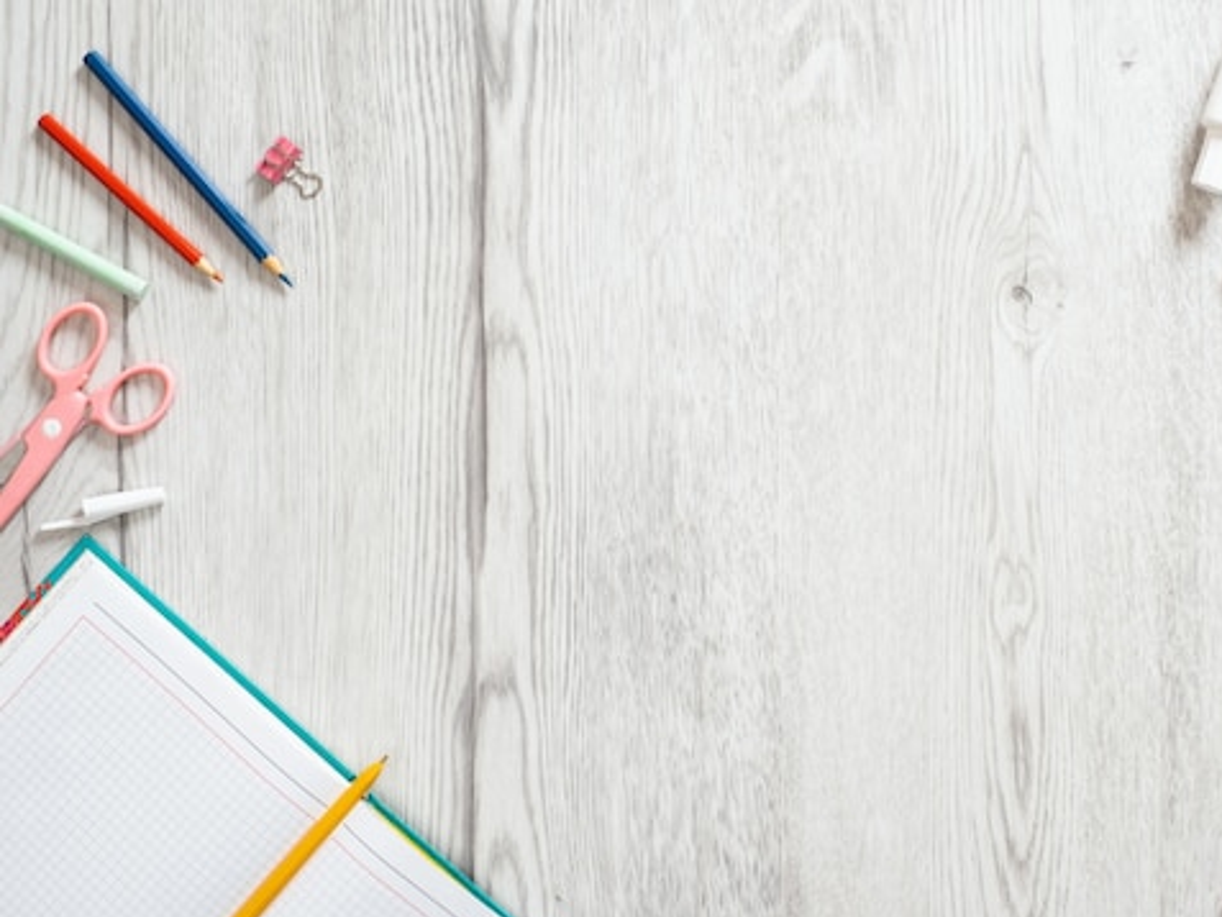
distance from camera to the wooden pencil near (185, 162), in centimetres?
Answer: Close to 121cm.
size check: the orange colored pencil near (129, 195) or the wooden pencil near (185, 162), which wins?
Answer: The wooden pencil, at its longest.
